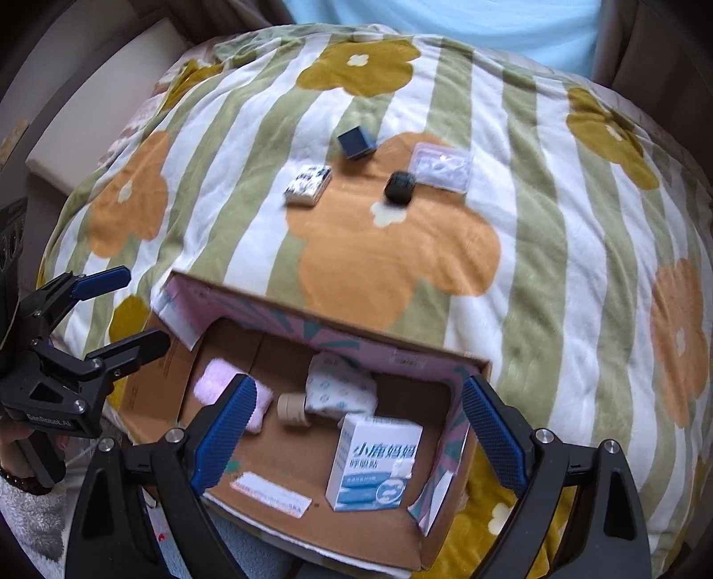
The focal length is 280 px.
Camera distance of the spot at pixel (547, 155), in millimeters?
roughly 307 millimeters
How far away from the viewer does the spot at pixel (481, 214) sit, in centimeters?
roughly 29.4 centimeters
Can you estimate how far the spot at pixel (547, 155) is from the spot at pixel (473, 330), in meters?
roughly 0.316 meters
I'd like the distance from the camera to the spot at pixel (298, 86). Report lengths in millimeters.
roughly 401 millimeters
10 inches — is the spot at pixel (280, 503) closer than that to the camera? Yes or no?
yes
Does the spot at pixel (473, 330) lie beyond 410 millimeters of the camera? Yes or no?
no
